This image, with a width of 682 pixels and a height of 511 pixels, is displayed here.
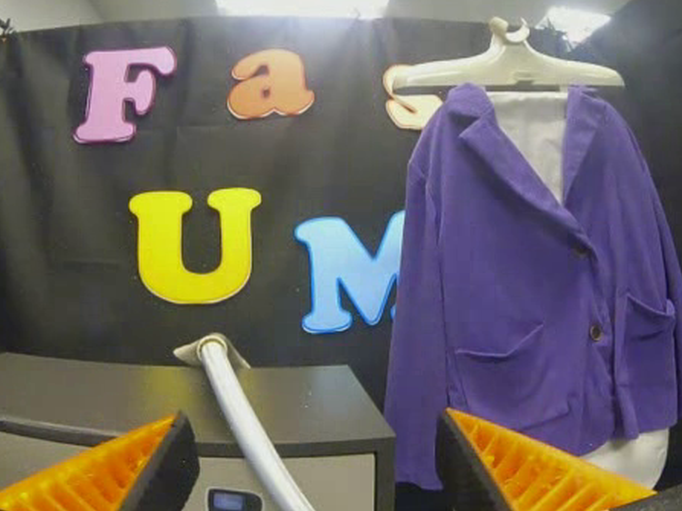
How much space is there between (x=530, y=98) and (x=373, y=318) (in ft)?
2.271

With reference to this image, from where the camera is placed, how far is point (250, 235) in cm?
116.0

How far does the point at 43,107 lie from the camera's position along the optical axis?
107.8cm

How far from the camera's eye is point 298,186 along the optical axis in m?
1.201

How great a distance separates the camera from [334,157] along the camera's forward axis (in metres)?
1.228

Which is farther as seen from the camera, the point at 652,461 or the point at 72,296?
the point at 72,296

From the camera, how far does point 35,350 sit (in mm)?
995

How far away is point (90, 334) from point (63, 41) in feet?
3.026

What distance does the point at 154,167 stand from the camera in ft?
3.754

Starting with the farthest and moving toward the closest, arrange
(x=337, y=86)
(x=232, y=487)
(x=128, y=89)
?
(x=337, y=86) → (x=128, y=89) → (x=232, y=487)

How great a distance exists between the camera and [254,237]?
45.67 inches

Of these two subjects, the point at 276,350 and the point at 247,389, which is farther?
the point at 276,350

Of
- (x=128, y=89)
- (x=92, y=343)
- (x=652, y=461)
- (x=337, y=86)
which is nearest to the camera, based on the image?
(x=652, y=461)

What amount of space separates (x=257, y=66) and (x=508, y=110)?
2.747 ft

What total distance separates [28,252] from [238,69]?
0.775 m

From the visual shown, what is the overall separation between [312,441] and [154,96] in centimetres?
111.1

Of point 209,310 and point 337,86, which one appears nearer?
point 209,310

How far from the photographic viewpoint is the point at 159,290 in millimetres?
1099

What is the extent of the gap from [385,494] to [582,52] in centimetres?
169.2

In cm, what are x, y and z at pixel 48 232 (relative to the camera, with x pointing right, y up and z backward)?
(-69.5, 4.8, -104.6)

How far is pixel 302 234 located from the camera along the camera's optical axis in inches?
46.20

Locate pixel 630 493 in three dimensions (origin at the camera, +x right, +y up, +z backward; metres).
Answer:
(0.068, -0.065, -0.089)

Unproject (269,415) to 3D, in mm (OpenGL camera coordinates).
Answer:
(-67, -180, -460)
